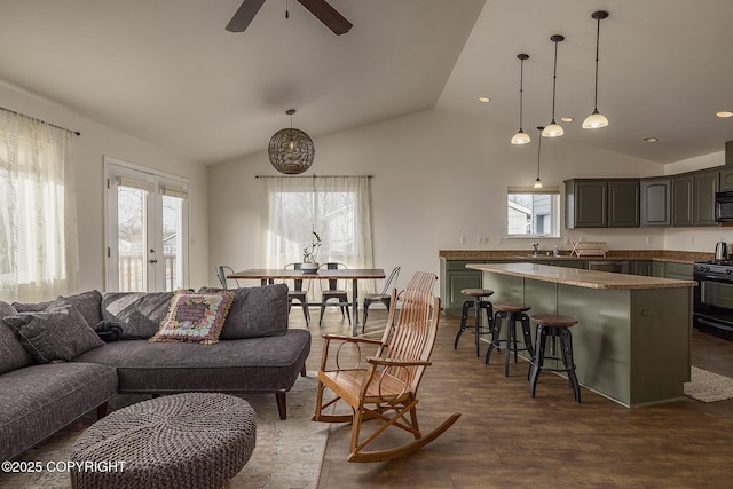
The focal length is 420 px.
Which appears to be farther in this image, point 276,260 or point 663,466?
point 276,260

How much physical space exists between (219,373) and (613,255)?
21.3 feet

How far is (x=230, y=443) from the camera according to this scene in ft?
5.82

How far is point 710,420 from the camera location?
9.18 feet

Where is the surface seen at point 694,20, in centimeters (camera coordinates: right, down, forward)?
(264, -180, 341)

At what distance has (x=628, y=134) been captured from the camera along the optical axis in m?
5.96

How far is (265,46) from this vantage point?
373cm

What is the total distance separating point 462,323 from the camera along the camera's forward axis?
15.0 ft

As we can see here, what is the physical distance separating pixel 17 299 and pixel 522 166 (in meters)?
6.69

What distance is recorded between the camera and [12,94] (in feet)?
11.1

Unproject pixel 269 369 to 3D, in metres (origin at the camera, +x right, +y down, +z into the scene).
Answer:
(-0.63, 0.82, 2.78)

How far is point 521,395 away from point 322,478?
1.80 meters

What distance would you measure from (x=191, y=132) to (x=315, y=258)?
107 inches

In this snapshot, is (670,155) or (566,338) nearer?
(566,338)

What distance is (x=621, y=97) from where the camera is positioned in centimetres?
492

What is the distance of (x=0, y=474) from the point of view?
2164mm

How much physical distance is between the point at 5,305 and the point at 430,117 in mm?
6023

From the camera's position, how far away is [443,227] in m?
7.06

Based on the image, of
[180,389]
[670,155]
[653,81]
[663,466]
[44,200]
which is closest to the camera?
[663,466]

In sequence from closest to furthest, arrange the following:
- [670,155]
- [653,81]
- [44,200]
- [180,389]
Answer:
[180,389]
[44,200]
[653,81]
[670,155]

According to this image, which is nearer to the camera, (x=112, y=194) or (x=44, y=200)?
(x=44, y=200)

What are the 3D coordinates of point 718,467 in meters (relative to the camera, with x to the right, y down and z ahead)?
(1.85, 1.17, 2.23)

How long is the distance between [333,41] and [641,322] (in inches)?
136
